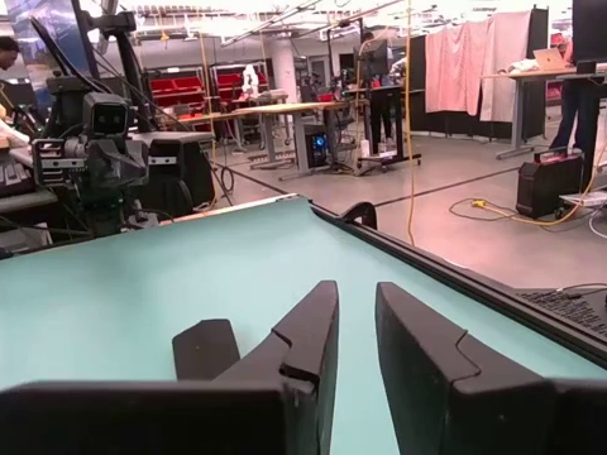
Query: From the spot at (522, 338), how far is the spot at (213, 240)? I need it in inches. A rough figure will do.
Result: ~20 in
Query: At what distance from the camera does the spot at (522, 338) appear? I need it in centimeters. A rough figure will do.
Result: Estimated at 35 cm.
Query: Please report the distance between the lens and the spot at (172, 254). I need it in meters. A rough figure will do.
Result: Its depth is about 0.66 m.
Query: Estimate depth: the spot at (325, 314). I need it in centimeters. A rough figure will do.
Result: Around 8 cm.
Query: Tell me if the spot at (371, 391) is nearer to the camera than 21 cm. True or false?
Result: False.
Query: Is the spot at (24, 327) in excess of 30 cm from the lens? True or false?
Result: True.
